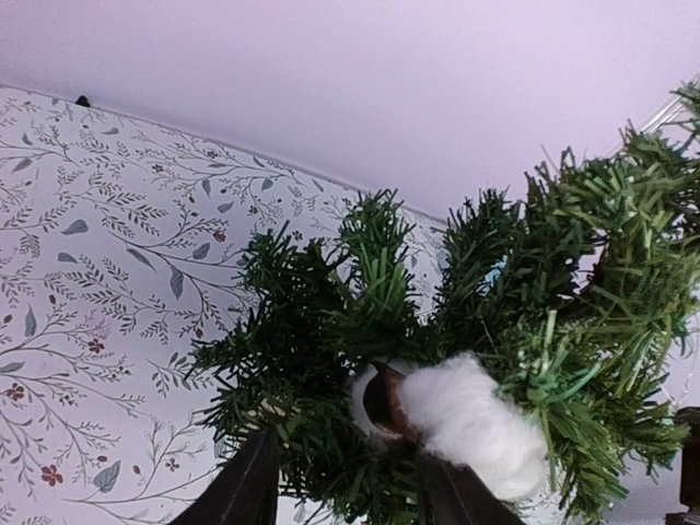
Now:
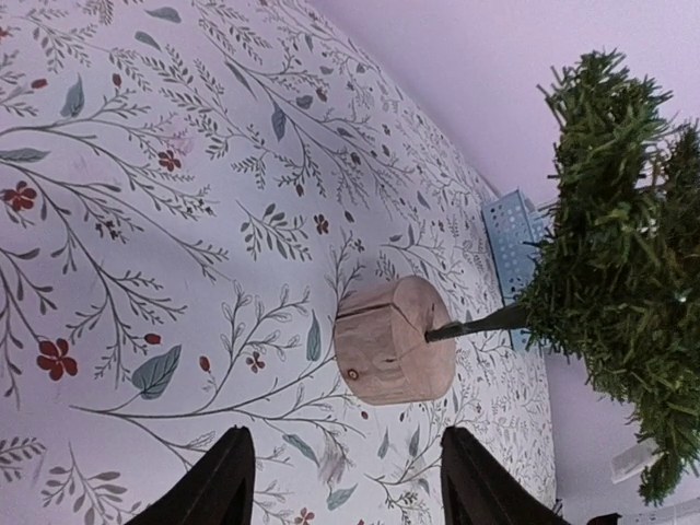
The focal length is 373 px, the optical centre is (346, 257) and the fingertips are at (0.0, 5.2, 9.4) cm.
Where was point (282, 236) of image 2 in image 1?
[186, 374]
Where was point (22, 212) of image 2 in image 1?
[18, 401]
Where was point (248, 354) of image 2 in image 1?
[166, 461]
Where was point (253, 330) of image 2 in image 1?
[168, 445]
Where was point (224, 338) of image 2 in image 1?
[148, 452]
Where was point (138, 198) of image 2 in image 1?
[80, 377]
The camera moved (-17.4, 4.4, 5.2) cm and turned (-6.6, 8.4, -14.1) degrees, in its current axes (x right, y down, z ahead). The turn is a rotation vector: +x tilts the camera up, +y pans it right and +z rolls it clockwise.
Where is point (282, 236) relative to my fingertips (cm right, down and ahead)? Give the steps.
Match in image 1: (186, 374)
Lens distortion: too large to triangulate
Depth ≈ 25.1 cm
Right of the camera = (x − centre x) × depth ÷ focal length = (282 − 346) × 25.1 ÷ 373 = -4.3 cm
Down from the camera = (y − centre y) × depth ÷ focal length = (236 − 257) × 25.1 ÷ 373 = -1.4 cm
Offset = (right, down, depth) − fingertips = (-4.3, -1.4, 25.1) − (0.0, 5.2, 9.4) = (-4.3, -6.6, 15.7) cm
Is that point where the fingertips would close? no
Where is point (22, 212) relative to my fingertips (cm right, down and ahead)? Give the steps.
Match in image 1: (18, 401)
Lens distortion: too large to triangulate
Depth ≈ 12.4 cm
Right of the camera ≈ -14.7 cm
Down from the camera ≈ -2.0 cm
Offset = (right, down, depth) − fingertips = (-14.7, -2.0, 12.4) − (0.0, 5.2, 9.4) = (-14.7, -7.2, 3.0) cm
Is that point where the fingertips would close? no
